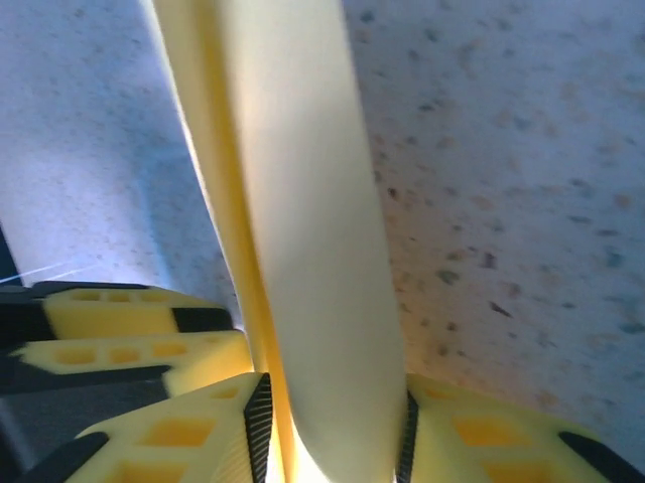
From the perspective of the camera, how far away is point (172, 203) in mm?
159

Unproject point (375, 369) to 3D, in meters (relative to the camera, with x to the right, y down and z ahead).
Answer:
(0.011, 0.026, 0.083)

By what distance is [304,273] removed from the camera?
8.4 centimetres

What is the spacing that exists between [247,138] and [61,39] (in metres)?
0.164

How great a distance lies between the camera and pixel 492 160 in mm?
70

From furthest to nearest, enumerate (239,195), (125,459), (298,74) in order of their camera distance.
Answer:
(239,195), (298,74), (125,459)

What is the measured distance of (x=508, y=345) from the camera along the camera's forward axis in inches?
3.09

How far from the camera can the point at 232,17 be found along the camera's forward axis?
0.264 feet

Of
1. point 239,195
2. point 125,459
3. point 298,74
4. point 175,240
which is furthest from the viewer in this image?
point 175,240

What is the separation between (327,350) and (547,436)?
0.138ft

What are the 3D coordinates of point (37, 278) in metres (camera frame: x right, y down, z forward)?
(-0.336, 0.038, 0.459)

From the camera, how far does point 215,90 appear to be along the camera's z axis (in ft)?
0.306

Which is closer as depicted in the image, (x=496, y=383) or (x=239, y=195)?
(x=496, y=383)

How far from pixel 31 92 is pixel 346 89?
25.6cm

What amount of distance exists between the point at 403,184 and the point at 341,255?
0.78 inches

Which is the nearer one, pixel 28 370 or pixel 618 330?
pixel 618 330

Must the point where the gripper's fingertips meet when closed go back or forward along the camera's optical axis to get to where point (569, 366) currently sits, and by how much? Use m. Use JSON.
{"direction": "back", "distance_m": 0.022}

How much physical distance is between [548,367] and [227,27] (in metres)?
0.094

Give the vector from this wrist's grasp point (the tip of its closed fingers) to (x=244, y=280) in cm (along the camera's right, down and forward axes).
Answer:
(-2.5, -2.4, 2.6)

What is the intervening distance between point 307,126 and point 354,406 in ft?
0.193

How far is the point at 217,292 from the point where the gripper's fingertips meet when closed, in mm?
78

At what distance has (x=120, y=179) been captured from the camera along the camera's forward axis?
0.189m

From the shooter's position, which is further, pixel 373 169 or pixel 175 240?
pixel 175 240

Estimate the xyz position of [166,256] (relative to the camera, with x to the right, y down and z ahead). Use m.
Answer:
(-0.071, 0.005, 0.178)

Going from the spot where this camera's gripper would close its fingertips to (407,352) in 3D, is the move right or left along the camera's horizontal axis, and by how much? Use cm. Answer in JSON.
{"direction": "right", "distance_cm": 1.9}

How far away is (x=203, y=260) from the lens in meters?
0.156

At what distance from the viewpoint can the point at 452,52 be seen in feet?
0.225
